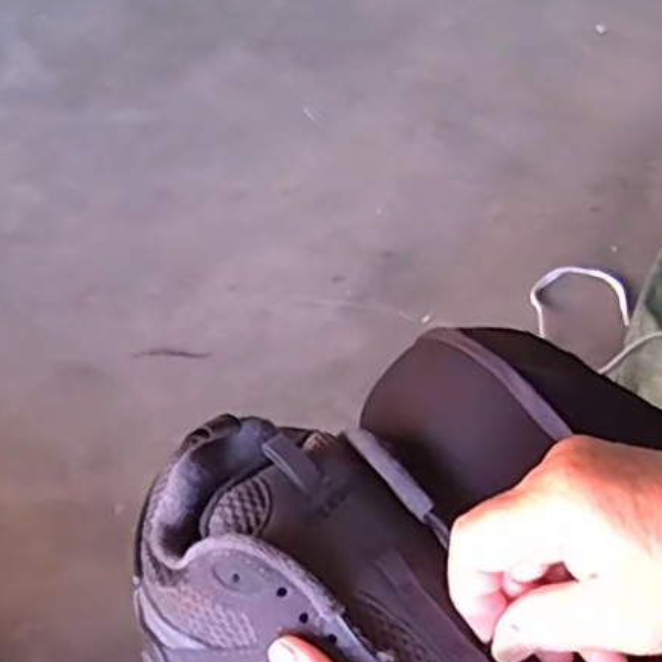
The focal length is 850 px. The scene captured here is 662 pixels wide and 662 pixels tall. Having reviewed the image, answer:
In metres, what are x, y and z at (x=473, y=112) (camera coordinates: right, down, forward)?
(0.181, -0.278, 1.057)

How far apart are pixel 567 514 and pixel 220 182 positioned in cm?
80.0

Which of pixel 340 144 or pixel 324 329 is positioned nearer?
pixel 324 329

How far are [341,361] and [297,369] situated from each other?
0.046m

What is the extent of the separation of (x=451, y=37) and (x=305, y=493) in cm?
96.5

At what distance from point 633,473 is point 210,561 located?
14.8 cm

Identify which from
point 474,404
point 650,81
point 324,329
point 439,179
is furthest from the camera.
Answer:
point 650,81

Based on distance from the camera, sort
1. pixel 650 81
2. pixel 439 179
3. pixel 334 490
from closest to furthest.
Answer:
1. pixel 334 490
2. pixel 439 179
3. pixel 650 81

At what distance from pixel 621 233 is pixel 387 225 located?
27.1cm

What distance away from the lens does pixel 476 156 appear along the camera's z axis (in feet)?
3.351

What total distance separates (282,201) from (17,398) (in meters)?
0.361

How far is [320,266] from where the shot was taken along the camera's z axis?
0.935 meters

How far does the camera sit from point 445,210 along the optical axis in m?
0.978

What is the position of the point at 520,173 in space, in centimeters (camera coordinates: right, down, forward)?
(23.1, -19.3, 101.8)

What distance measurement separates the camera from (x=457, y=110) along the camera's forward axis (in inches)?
41.70

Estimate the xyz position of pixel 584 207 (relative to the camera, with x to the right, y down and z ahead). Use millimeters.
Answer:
(303, -148, 996)

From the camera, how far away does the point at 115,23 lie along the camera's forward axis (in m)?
1.174

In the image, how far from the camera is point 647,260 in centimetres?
94.0

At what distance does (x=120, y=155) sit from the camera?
106.9 cm

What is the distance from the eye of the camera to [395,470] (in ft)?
1.126

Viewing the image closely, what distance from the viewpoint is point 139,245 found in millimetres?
983

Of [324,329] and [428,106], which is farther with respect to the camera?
[428,106]

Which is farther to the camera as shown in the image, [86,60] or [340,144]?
[86,60]
